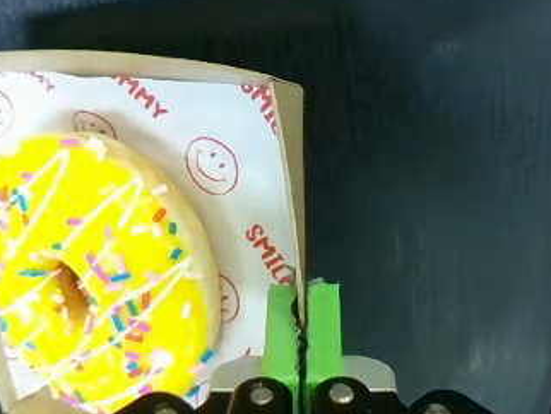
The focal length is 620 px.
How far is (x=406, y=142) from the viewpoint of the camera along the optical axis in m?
0.217

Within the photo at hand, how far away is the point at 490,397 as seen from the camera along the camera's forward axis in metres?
0.268

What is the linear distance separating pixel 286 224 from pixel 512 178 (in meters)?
0.104

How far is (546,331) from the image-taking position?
0.812 feet

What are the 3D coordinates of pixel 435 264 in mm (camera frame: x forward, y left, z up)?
(238, -63, -23)

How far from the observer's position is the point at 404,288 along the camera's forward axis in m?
0.244

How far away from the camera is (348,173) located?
0.739ft

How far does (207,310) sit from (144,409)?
6.5cm

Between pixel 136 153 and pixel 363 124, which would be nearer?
pixel 136 153

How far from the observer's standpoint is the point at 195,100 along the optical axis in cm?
15.6

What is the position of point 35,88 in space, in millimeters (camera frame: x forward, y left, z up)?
(166, 69, 33)

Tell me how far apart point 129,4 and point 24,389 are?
0.145 metres

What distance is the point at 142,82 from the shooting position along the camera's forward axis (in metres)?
0.158

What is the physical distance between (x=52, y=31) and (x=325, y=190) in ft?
0.389

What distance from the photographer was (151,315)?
6.62 inches

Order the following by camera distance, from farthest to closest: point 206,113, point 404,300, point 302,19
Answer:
point 404,300
point 302,19
point 206,113

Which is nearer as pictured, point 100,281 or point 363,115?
point 100,281

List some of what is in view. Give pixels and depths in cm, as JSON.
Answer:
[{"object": "yellow donut", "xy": [93, 269], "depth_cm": 16.9}]
